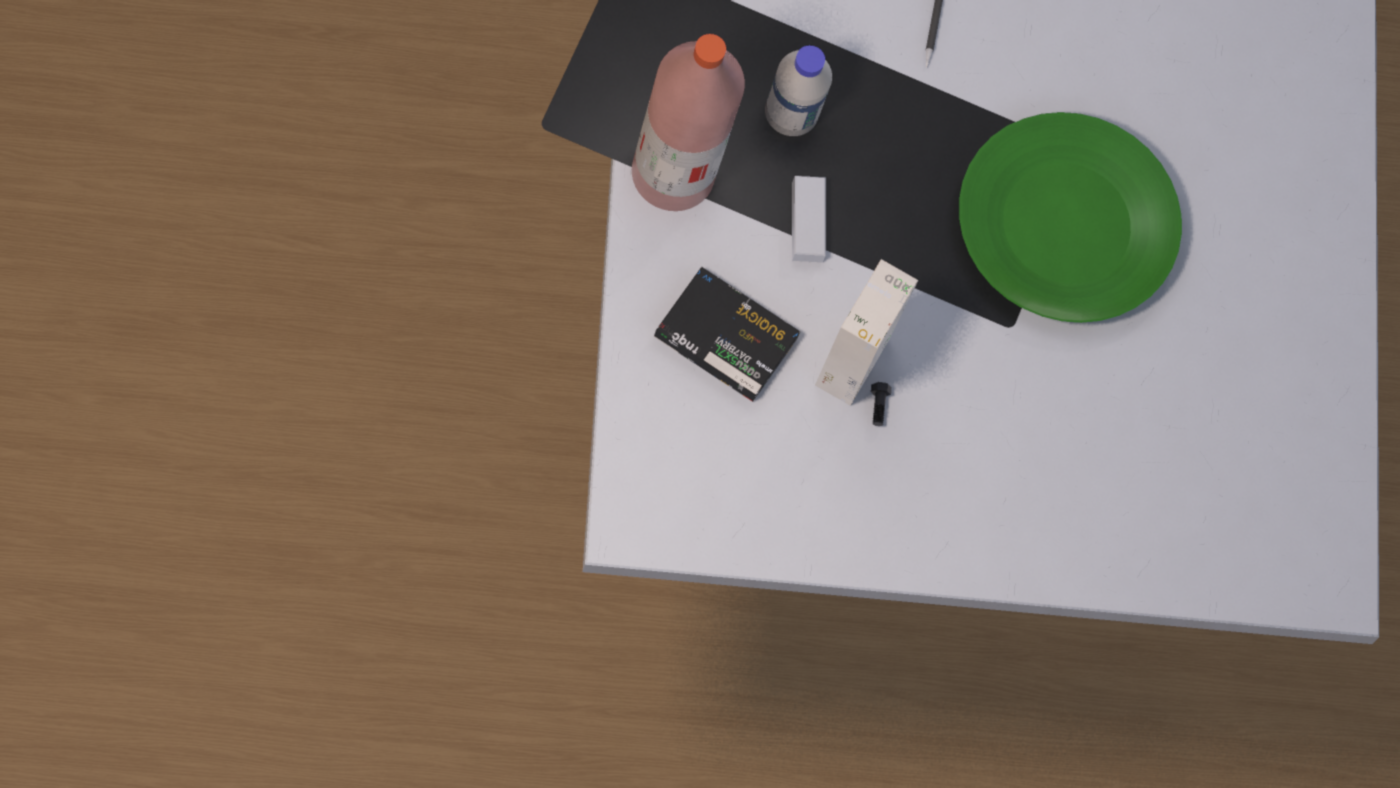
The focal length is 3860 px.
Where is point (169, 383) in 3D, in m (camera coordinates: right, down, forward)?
(-0.666, -0.013, 4.851)

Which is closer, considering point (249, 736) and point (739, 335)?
point (739, 335)

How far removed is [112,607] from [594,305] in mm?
728

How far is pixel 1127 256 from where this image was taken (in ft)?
13.384

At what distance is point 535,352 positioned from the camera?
4.926m

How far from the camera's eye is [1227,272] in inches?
161.18

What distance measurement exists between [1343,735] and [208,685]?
1.427 metres

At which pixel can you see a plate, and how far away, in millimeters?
(1070, 217), 4088 millimeters

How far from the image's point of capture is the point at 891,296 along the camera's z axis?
12.630ft

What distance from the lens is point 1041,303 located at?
403.6 centimetres

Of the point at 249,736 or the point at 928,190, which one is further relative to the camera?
the point at 249,736

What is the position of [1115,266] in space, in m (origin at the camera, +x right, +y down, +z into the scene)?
(0.438, -0.135, 4.075)

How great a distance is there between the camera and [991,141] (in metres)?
4.086

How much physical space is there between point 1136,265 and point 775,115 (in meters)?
0.412

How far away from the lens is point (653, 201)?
13.216 ft

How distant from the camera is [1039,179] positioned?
13.447 feet

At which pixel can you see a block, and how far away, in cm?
(808, 219), 403.1 cm

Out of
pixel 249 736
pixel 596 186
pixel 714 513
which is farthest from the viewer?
pixel 596 186

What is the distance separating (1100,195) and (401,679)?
1.174 meters
